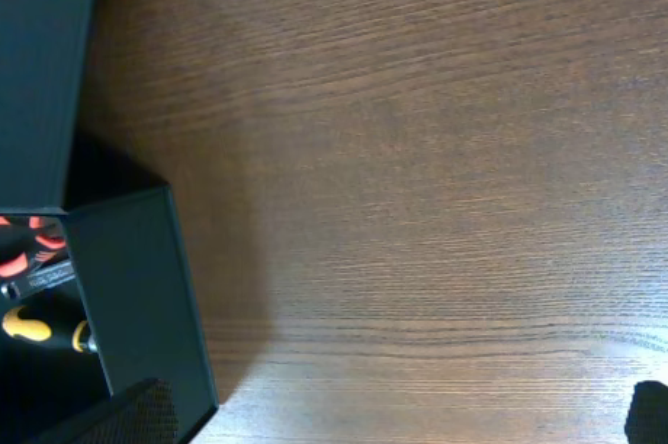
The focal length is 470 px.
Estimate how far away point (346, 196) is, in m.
0.29
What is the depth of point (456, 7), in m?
0.24
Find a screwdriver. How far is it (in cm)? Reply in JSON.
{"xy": [48, 328], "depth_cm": 34.5}
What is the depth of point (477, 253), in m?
0.28
